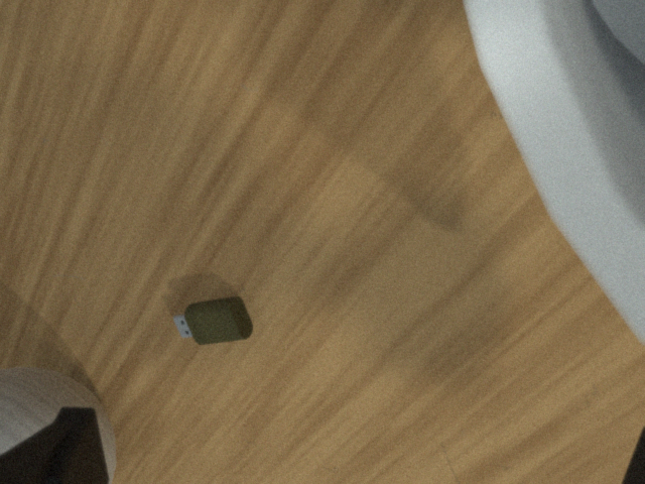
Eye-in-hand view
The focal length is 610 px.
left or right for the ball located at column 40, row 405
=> Looks like left.
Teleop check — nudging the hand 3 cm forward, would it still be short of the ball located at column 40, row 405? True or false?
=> True.
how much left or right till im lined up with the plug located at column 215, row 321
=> From here, 42 mm to the left.
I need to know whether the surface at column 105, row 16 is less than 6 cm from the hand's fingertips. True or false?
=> False.
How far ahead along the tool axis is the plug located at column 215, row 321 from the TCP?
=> 67 mm along the approach axis.
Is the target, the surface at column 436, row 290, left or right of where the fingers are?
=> It's right for the surface at column 436, row 290.
